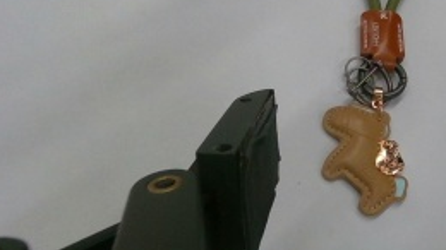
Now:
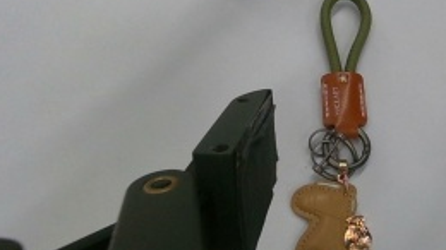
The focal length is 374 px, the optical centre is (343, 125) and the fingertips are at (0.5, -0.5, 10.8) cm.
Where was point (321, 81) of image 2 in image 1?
[361, 17]
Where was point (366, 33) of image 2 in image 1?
out of view
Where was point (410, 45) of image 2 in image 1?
out of view
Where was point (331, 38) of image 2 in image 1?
out of view
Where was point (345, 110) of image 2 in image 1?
[384, 43]
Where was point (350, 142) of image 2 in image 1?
[387, 73]
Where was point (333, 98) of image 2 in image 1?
[373, 31]
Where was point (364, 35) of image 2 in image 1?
out of view
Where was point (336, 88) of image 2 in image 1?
[376, 23]
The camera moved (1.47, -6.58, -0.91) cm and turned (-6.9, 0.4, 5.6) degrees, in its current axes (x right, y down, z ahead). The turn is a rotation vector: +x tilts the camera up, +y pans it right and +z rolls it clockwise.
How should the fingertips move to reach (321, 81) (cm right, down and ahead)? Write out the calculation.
Match in image 1: (361, 17)
Lens distortion: small
Corrected for the turn = (361, 17) rotated by (6.9, -0.4, -5.6) degrees = (346, -35)
Disparity in y = -35 - 81 = -116 px
Pixels from centre = -35 - 125 = -160 px
Depth = (focal length * move down - pixels from centre * move ahead) / disparity = (374 * (-6.58) - (-160) * (-0.91)) / (-116) = (-2460.92 - 145.6) / (-116) = -2606.52 / (-116) = 22.5 cm
Right of the camera = (x - centre x) * depth / focal length = (321 - 343) * 22.5 / 374 = -1.3 cm
Down from the camera = (y - centre y) * depth / focal length = (81 - 125) * 22.5 / 374 = -2.6 cm
From the fingertips = (right, down, depth) - fingertips = (-1.3, -2.6, 22.5) - (0.5, -0.5, 10.8) = (-1.8, -2.1, 11.7) cm
Between the fingers? no
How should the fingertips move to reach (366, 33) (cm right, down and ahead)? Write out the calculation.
Match in image 1: out of view, so can't triangulate
Depth ~ 23.9 cm
Right of the camera = (x - centre x) * depth / focal length = (366 - 343) * 23.9 / 374 = 1.5 cm
Down from the camera = (y - centre y) * depth / focal length = (33 - 125) * 23.9 / 374 = -5.9 cm
From the fingertips = (right, down, depth) - fingertips = (1.5, -5.9, 23.9) - (0.5, -0.5, 10.8) = (1.0, -5.4, 13.1) cm
Between the fingers? no
